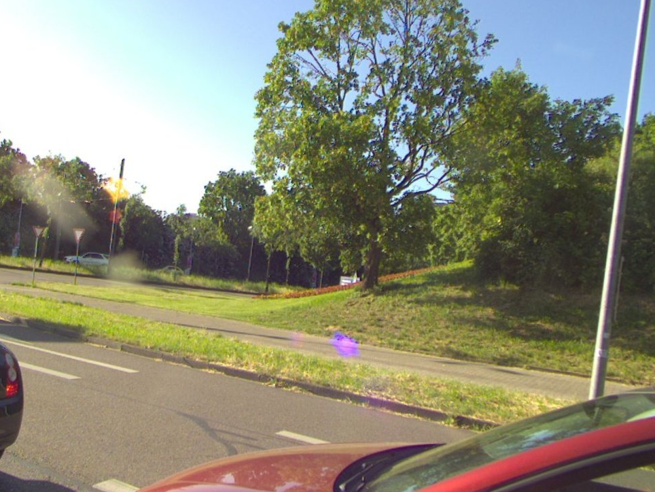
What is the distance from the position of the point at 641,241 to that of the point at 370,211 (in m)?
7.56

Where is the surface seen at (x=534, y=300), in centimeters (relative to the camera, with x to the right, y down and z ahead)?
(593, 157, 2111)

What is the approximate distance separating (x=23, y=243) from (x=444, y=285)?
61.3 meters

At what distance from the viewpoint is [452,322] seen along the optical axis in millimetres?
20383

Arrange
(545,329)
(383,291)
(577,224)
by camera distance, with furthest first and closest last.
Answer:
1. (383,291)
2. (577,224)
3. (545,329)

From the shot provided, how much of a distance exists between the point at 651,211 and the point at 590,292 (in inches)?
108

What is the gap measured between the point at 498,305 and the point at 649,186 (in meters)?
5.14

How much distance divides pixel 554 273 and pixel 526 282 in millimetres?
843

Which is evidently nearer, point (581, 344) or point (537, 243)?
point (581, 344)

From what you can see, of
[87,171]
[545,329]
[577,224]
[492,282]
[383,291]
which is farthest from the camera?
[87,171]

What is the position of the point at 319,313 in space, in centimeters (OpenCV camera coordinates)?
(-32, 229, 2384)

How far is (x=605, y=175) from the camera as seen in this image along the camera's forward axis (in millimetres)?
22950

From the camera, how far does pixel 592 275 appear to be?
20790 mm

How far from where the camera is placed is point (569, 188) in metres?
21.3

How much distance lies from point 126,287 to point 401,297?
20765 mm

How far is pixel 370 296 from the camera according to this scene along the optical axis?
2462 cm

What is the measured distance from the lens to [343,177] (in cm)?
1997

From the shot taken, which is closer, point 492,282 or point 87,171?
point 492,282

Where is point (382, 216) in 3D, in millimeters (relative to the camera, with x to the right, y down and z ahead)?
(1532, -812, 20464)

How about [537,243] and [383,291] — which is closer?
[537,243]

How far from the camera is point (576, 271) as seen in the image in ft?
69.9

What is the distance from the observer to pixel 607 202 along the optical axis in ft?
72.5

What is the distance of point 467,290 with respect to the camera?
2291 centimetres
